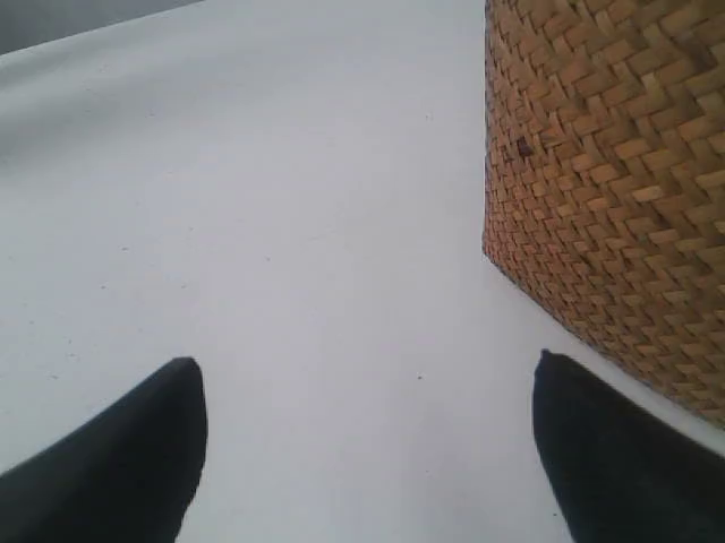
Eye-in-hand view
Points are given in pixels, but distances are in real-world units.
The point at (145, 203) and the point at (600, 329) are 29.4 cm apart.
Comparing the point at (281, 424) and the point at (581, 276), the smaller distance from the camera belongs to the point at (581, 276).
The distance of the point at (581, 276) from the point at (333, 484) is about 12.6 cm.
The front-to-back separation from the point at (333, 484) back to the point at (145, 203) is 15.7 cm.
Seen from the camera, the point at (103, 122) lies at a depth of 46.9 cm.
Taking depth into account, the point at (281, 424) and the point at (103, 122) are 33.7 cm apart.
The camera depth at the point at (600, 329) is 22.2 cm.
